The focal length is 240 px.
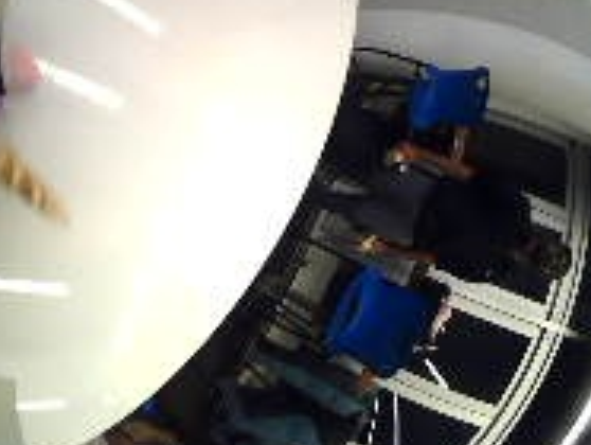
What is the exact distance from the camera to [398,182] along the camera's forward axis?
108.3 cm

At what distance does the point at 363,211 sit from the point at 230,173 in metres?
1.047

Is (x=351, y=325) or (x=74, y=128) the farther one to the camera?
(x=351, y=325)

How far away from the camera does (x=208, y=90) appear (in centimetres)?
15.6

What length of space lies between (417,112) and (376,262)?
1231mm

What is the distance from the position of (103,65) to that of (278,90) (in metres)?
0.167

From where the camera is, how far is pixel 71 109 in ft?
0.279

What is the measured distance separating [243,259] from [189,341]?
0.375 ft

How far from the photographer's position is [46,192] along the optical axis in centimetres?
8.7

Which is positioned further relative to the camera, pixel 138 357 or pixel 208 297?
pixel 208 297

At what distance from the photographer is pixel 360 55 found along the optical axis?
1626mm

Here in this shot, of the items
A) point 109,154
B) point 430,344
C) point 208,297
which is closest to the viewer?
point 109,154

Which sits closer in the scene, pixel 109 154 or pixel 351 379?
pixel 109 154

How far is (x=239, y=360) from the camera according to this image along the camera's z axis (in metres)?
2.002

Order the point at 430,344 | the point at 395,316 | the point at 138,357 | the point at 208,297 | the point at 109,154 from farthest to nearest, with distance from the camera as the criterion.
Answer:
the point at 430,344, the point at 395,316, the point at 208,297, the point at 138,357, the point at 109,154

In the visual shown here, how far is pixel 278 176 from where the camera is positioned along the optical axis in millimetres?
273

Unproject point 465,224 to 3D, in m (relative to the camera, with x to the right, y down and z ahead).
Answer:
(0.701, 0.018, 0.878)

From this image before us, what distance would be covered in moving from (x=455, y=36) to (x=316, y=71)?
5.677ft

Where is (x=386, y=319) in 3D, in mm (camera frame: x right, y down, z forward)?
(449, 476, 1111)

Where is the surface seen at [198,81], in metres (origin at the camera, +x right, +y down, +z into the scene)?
(-0.069, -0.103, 0.147)

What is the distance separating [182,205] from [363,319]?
46.29 inches

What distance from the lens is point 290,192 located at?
31.0 cm

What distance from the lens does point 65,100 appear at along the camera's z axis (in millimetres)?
80
